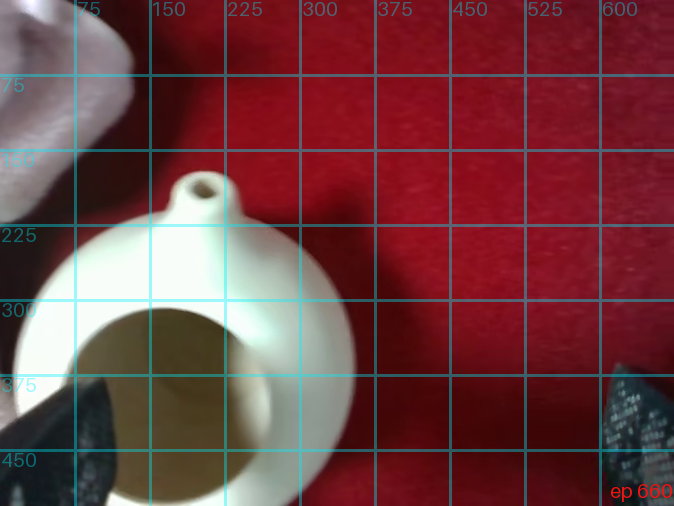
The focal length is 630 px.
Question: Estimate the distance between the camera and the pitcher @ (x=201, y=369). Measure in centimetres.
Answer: 20.3 cm

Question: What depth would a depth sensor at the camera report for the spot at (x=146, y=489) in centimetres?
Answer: 15.4 cm

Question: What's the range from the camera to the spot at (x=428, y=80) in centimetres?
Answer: 19.0 cm

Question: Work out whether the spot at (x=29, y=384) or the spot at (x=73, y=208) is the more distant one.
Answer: the spot at (x=73, y=208)

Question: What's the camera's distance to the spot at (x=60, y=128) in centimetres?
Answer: 16.2 cm

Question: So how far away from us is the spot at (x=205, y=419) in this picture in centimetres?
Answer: 19.7 cm

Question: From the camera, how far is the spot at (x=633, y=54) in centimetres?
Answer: 18.9 cm

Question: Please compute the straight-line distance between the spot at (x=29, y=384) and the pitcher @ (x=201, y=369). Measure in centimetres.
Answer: 6.0 cm

